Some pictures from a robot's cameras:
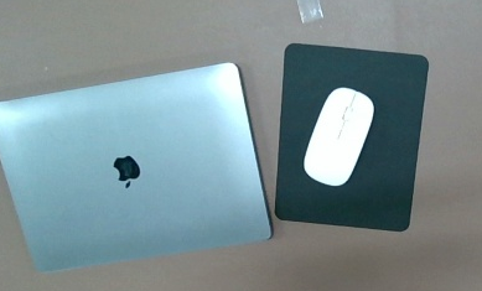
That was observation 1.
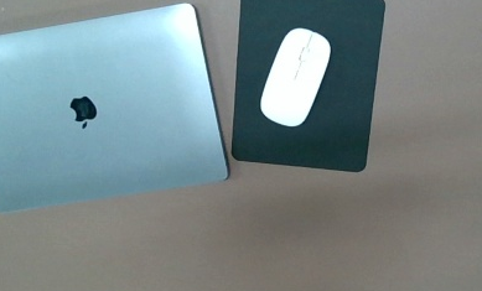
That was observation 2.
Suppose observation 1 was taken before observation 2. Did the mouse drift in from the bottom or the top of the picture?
The bottom.
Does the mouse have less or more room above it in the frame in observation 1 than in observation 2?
More.
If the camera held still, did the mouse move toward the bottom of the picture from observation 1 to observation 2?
No.
